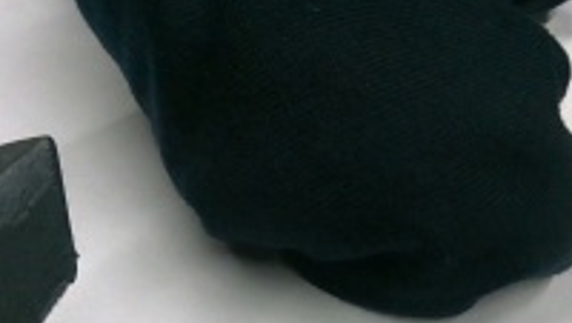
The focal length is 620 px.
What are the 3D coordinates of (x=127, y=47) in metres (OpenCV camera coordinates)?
(-0.039, -0.028, 0.159)

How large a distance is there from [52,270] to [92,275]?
76mm

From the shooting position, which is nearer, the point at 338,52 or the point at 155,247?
the point at 338,52

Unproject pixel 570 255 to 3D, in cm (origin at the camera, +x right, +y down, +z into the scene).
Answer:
(8.0, 2.7, 16.8)

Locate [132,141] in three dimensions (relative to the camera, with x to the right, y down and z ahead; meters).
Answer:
(-0.049, -0.006, 0.206)

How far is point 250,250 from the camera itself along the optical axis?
176 millimetres

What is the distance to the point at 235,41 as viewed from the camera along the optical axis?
5.62 inches

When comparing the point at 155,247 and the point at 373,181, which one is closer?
the point at 373,181

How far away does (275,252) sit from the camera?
0.18 meters

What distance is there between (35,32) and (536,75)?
0.19m

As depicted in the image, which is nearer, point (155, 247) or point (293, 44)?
point (293, 44)

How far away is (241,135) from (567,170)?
85mm

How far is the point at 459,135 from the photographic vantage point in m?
0.14

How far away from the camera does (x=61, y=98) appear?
0.714 ft

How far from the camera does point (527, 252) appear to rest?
6.23 inches

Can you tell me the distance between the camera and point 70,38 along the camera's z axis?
0.25 m

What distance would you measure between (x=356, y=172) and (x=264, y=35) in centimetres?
3.7

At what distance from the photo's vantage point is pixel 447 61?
14.6cm

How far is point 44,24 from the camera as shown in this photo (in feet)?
0.83

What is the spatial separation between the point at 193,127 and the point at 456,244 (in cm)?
7.0

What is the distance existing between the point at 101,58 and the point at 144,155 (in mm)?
59
